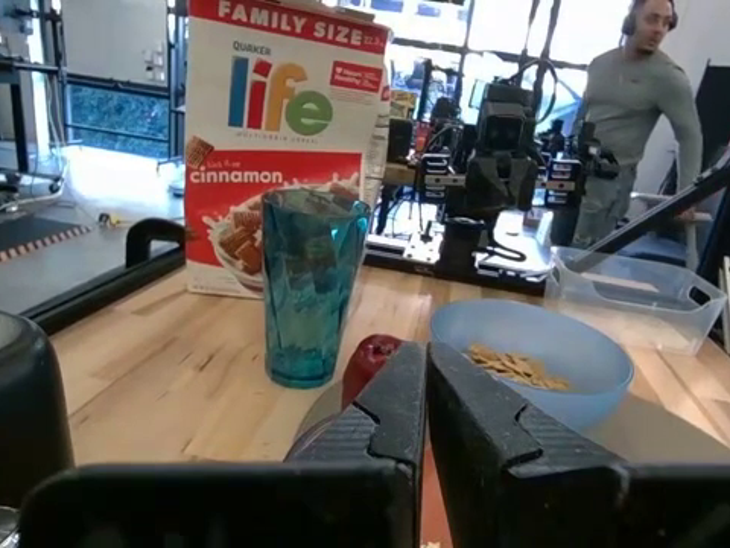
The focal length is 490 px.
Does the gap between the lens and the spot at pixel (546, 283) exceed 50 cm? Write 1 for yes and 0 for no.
1

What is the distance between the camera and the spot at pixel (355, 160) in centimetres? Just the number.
57

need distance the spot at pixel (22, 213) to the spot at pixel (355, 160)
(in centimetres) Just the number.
388

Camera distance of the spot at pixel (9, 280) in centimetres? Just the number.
254

